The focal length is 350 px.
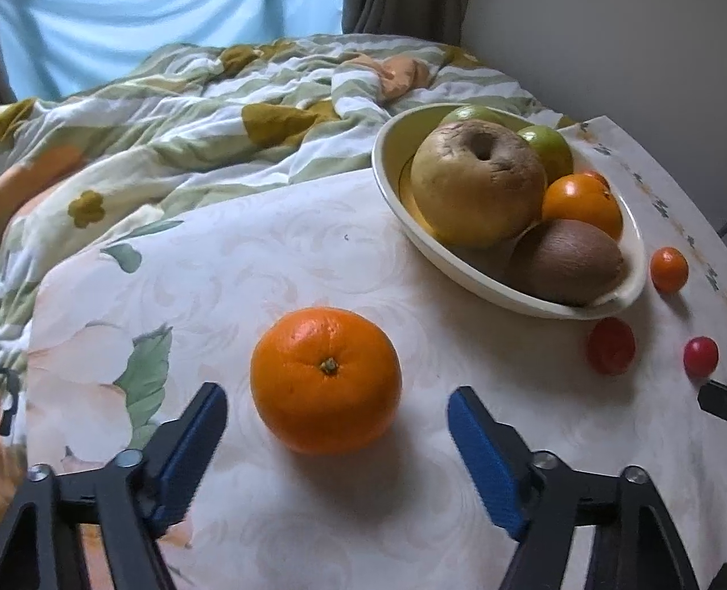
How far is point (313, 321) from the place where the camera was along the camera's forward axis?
12.4cm

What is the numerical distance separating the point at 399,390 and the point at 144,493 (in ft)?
0.305

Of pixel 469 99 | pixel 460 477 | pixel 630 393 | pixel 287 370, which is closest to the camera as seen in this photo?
pixel 287 370

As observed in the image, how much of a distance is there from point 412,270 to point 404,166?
0.083 m

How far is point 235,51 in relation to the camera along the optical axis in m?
0.762

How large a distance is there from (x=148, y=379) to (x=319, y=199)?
0.494 ft

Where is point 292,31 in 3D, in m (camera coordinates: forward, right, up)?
(1.075, -0.258, 1.043)

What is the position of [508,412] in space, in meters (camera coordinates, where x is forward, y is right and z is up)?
(0.152, 0.071, -0.056)

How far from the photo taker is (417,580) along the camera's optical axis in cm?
10.8

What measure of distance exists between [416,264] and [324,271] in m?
0.052

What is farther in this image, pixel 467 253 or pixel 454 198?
pixel 467 253

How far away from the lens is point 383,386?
11.8 cm

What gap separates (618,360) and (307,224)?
0.647 ft

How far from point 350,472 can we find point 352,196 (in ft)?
0.542

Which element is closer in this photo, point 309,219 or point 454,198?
point 454,198

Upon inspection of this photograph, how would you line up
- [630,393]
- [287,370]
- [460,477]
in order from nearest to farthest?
[287,370], [460,477], [630,393]

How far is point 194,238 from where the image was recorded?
195 mm

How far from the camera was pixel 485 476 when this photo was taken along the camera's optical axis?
3.19 inches

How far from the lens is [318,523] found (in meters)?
0.120

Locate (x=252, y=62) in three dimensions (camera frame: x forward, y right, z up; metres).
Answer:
(0.761, -0.287, 0.633)

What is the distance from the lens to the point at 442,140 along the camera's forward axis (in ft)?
0.519

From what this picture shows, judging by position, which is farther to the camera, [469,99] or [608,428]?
[469,99]

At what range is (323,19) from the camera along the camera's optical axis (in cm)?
108.7
